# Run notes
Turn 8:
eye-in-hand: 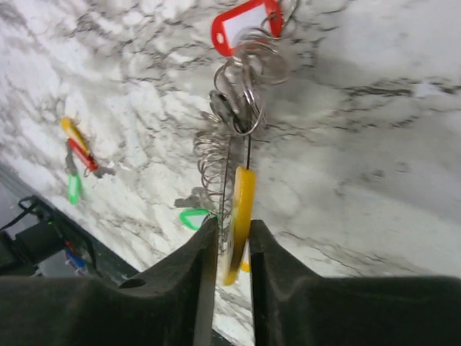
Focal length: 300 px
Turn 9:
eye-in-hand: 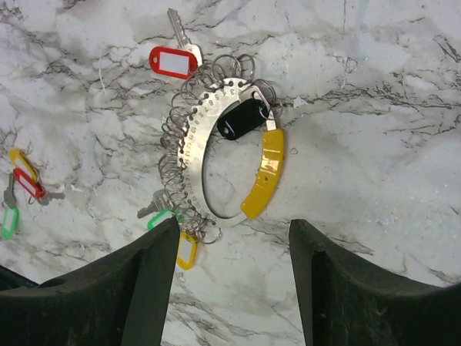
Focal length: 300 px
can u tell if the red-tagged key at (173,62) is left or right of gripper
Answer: My answer: left.
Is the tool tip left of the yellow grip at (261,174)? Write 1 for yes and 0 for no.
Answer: 1
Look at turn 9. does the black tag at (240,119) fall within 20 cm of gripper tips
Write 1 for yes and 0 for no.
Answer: 1
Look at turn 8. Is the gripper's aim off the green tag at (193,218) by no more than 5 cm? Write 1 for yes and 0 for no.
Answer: 0
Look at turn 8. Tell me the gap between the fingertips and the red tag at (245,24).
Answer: The fingertips are 10.4 cm from the red tag at (245,24).
